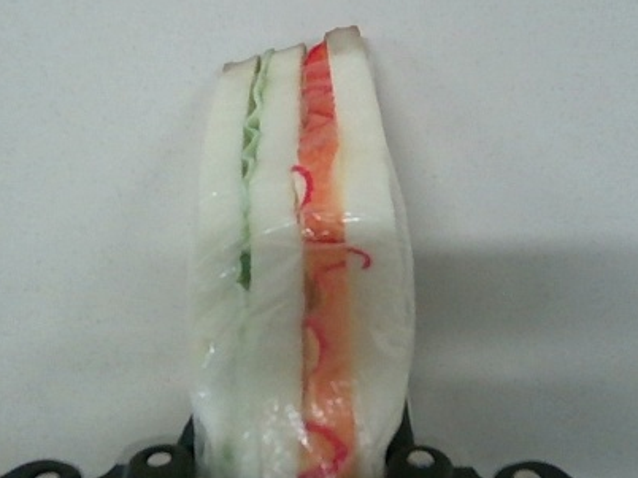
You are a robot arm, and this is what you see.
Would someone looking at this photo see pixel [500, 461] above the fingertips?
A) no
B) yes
A)

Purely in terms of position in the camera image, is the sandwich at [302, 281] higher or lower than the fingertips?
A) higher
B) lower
A)

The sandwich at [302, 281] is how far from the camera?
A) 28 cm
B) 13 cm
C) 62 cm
B)

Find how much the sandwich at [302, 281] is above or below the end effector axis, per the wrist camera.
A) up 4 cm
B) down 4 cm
A)

